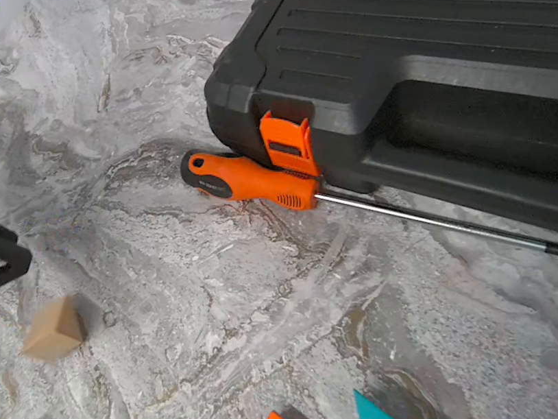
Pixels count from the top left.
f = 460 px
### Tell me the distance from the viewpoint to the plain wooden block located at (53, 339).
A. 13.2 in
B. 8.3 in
A

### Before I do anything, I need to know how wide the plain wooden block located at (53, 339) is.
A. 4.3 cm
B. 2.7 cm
A

